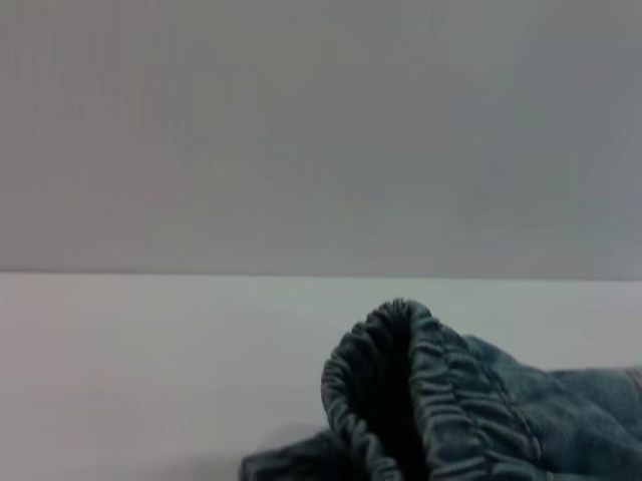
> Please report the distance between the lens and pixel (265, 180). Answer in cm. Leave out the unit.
39.7
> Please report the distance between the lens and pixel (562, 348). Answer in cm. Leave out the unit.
45.4
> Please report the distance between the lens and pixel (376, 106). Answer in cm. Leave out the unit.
39.9
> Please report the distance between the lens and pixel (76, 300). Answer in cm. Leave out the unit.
36.7
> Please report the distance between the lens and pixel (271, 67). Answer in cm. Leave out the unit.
36.0
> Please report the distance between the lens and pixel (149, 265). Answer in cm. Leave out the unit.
40.3
